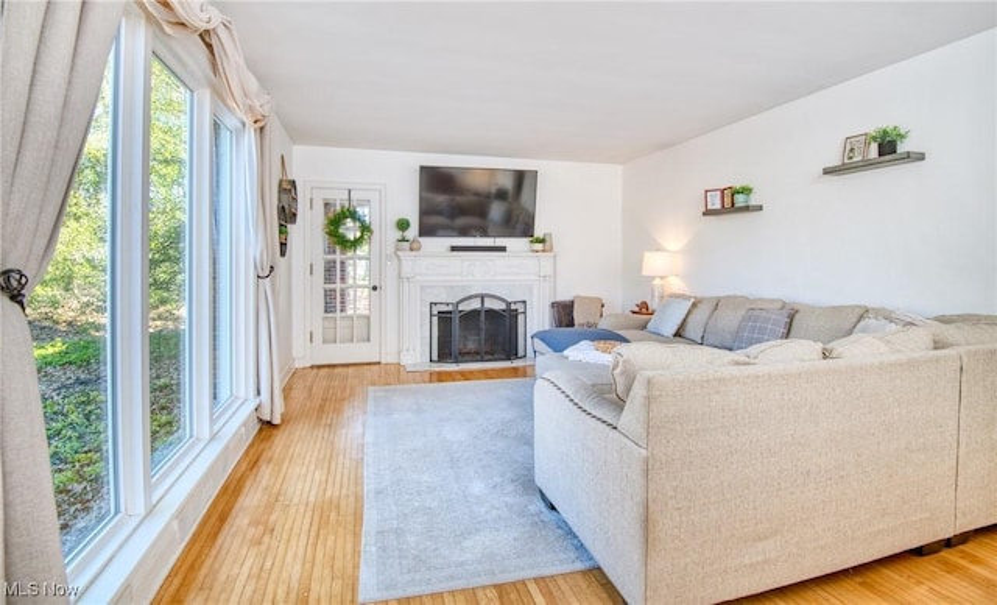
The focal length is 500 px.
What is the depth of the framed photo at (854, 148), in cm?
345.1
